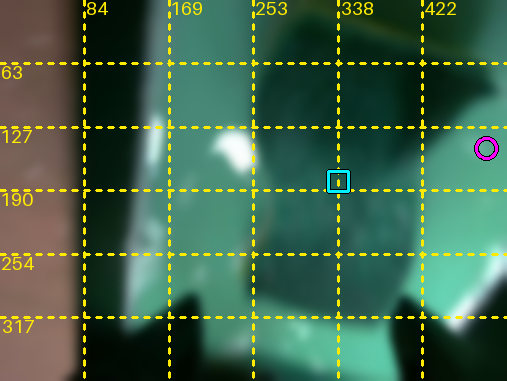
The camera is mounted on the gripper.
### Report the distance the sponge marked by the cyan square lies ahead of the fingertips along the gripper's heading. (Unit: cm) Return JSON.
{"result_cm": 4.4}

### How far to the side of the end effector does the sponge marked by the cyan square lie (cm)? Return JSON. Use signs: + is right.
{"right_cm": 1.6}

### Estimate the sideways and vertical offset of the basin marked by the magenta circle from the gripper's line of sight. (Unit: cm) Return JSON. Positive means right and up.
{"right_cm": 7.8, "up_cm": 2.7}

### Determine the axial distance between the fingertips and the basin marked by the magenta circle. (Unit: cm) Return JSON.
{"result_cm": 6.2}

